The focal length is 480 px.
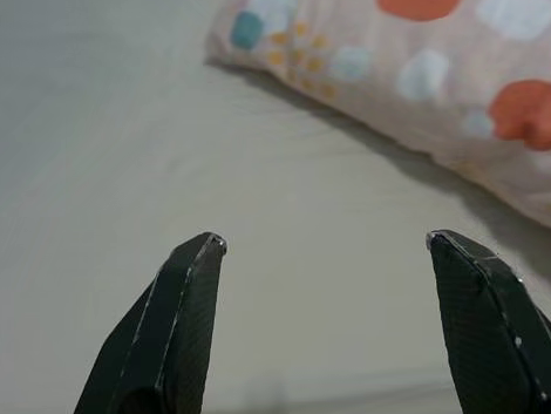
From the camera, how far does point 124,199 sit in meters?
0.486

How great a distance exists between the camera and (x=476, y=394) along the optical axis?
83mm

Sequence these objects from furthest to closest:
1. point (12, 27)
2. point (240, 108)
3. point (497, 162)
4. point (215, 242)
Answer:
point (12, 27)
point (240, 108)
point (497, 162)
point (215, 242)

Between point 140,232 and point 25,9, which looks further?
point 25,9

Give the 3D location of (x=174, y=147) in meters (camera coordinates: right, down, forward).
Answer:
(-0.109, -0.065, 0.518)

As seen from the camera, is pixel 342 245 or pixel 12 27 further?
pixel 12 27

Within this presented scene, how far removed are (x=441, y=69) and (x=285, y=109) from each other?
198 mm

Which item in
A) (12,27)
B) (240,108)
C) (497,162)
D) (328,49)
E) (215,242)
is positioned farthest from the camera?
(12,27)

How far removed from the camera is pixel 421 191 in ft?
1.401

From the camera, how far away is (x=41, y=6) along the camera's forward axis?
81.8 centimetres

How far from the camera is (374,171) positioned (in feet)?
1.472

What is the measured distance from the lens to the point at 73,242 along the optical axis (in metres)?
0.466

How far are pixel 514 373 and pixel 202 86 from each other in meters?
0.545

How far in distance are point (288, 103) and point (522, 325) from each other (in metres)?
0.470

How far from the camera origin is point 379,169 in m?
0.450

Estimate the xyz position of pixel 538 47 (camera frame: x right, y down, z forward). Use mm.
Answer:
(185, -112, 324)

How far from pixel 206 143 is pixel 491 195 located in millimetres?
288

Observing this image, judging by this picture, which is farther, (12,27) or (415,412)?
(12,27)

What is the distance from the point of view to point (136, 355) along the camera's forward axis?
7.2 centimetres

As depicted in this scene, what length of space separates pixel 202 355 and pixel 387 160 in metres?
0.387

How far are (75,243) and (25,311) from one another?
0.241 feet

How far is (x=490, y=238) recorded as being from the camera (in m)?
0.391

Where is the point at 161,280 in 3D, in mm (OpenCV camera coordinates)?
(-20, 13, 86)
